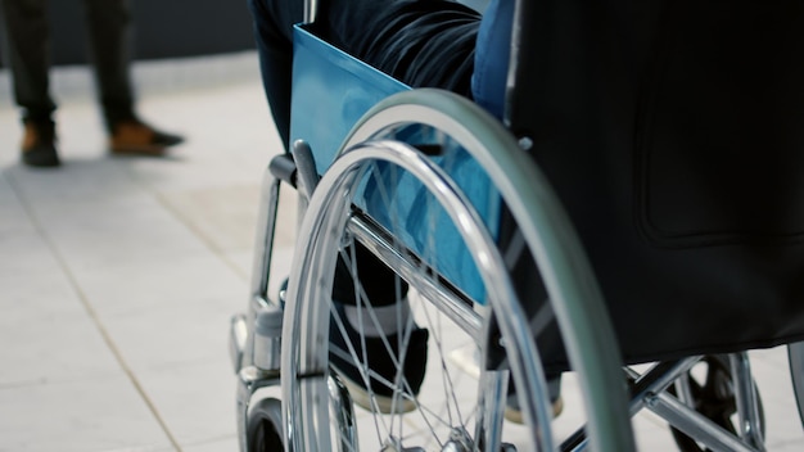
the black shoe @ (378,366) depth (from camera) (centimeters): 335.3
